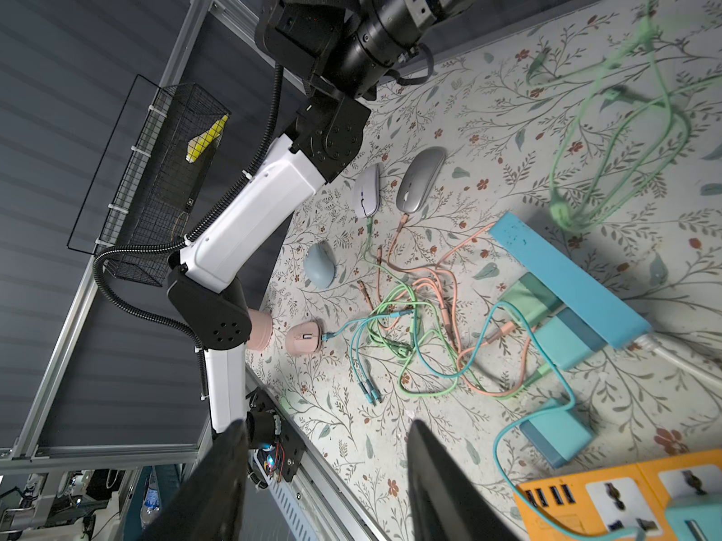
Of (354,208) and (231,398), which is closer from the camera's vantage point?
(231,398)

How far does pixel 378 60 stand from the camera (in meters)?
0.273

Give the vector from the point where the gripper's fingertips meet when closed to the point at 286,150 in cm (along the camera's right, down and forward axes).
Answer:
(-6.6, -16.0, 19.9)

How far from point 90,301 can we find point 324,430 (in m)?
0.554

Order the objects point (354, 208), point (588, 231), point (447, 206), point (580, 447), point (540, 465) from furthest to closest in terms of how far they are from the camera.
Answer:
point (354, 208)
point (447, 206)
point (588, 231)
point (540, 465)
point (580, 447)

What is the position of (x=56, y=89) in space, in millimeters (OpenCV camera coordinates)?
(-570, -317, 505)

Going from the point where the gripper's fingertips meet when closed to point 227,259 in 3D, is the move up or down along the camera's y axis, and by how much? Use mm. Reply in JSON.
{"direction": "up", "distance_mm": 61}

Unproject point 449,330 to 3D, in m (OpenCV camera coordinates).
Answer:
(0.116, 0.075, 0.424)

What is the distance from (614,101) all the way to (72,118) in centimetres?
86.5

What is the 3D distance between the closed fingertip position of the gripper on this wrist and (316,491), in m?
0.511

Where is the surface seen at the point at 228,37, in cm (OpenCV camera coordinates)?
(-31.5, -51.6, 68.1)

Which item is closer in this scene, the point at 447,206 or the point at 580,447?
the point at 580,447

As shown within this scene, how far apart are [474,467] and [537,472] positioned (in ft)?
0.210

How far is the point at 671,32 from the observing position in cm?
35.9

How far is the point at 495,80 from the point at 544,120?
0.121m

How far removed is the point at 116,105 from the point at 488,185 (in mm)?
721

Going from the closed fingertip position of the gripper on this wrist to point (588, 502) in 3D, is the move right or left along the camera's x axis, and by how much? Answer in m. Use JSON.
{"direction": "right", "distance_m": 0.196}

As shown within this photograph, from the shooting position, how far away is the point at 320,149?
11.68 inches

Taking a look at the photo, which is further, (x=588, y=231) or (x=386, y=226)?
(x=386, y=226)

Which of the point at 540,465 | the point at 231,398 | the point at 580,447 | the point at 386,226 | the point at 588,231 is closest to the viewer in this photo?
the point at 580,447

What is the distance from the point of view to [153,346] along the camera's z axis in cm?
70.5

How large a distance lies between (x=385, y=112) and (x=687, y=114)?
0.468m

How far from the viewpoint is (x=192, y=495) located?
0.063 metres

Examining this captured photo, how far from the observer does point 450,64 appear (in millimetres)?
573

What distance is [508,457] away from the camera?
0.348 metres

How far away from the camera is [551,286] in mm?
318

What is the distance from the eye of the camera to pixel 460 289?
0.439m
